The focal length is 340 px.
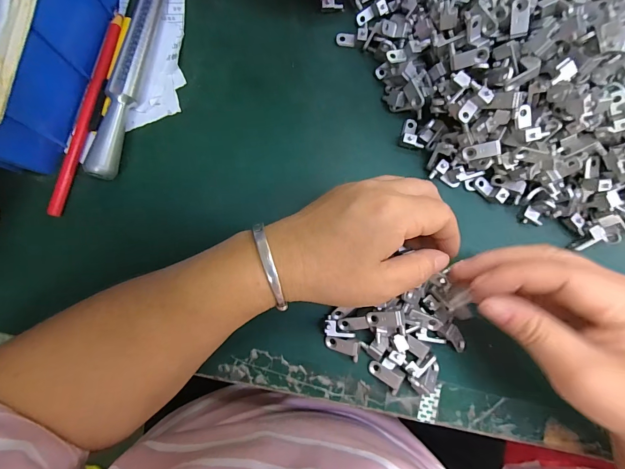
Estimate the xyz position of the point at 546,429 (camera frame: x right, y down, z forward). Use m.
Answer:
(0.163, 0.137, 0.266)

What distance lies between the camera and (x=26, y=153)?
0.208 m

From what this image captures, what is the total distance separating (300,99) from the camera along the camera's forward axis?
26.7 cm

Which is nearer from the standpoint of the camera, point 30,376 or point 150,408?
point 30,376

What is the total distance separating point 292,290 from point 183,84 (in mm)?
189

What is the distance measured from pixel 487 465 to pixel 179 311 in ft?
1.154

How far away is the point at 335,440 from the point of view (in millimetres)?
238

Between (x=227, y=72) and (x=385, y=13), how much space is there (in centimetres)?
13.3

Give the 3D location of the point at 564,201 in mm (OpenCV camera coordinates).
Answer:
(179, -24, 268)

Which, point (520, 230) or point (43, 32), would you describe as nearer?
point (43, 32)

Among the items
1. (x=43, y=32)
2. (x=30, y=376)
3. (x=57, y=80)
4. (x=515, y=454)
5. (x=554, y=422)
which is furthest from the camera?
(x=515, y=454)

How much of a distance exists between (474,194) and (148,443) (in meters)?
0.283

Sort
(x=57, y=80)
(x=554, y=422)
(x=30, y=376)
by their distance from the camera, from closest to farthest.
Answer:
1. (x=30, y=376)
2. (x=57, y=80)
3. (x=554, y=422)

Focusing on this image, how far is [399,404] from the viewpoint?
0.257 meters

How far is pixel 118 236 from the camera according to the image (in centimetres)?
25.0

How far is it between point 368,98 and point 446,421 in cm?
24.4

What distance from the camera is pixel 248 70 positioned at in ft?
0.875

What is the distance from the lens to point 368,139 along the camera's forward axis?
27.0 centimetres

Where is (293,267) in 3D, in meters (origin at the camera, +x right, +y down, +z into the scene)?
(-0.011, 0.017, 0.186)

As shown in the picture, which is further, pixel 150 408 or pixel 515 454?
pixel 515 454

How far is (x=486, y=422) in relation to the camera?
26.1 cm

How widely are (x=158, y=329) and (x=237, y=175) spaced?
0.126 metres

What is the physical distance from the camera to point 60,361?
171 millimetres
